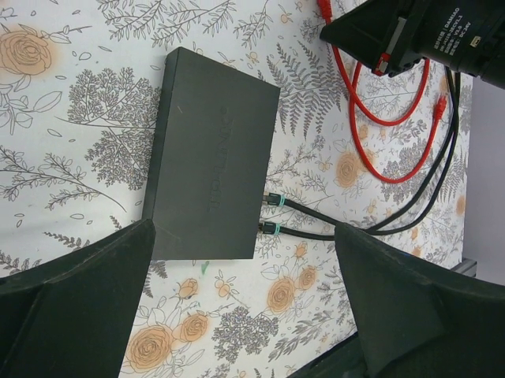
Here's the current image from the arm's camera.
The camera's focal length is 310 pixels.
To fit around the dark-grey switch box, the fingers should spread 0.10 m.
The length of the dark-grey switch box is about 0.16 m.
